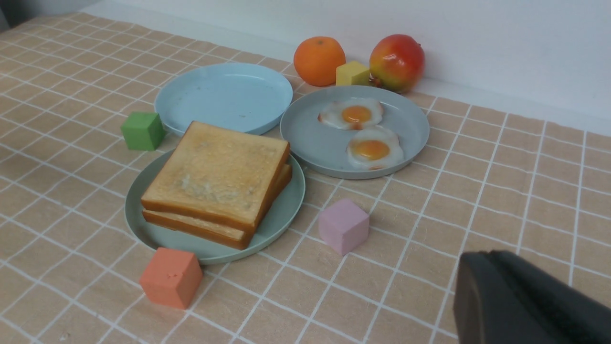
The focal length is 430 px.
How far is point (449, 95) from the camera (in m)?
0.623
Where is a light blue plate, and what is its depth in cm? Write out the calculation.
Pixel: (232, 96)
Edge pixels: (155, 100), (291, 98)
Span in the image = √((291 - 155)² + (100 - 98)²) = 136 px
True span ≈ 18.5 cm
Depth = focal length · true span / span in the image = 430 · 18.5 / 136 = 58.5 cm
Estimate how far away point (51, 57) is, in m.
0.728
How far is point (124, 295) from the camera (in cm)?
38.9
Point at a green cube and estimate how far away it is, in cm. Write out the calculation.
Pixel: (143, 130)
Edge pixels: (142, 150), (144, 112)
Span in the image = √((144 - 142)² + (150 - 112)²) = 38 px
True span ≈ 4.7 cm
Depth = focal length · true span / span in the image = 430 · 4.7 / 38 = 53.2 cm
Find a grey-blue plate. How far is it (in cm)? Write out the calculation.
Pixel: (319, 141)
Edge pixels: (280, 132), (429, 132)
Span in the image = 429 - 280 = 149 px
True span ≈ 18.4 cm
Depth = focal length · true span / span in the image = 430 · 18.4 / 149 = 53.1 cm
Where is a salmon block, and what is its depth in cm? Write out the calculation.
Pixel: (170, 278)
Edge pixels: (158, 304), (184, 251)
Span in the image = √((184 - 158)² + (304 - 251)²) = 59 px
True span ≈ 5.0 cm
Depth = focal length · true span / span in the image = 430 · 5.0 / 59 = 36.4 cm
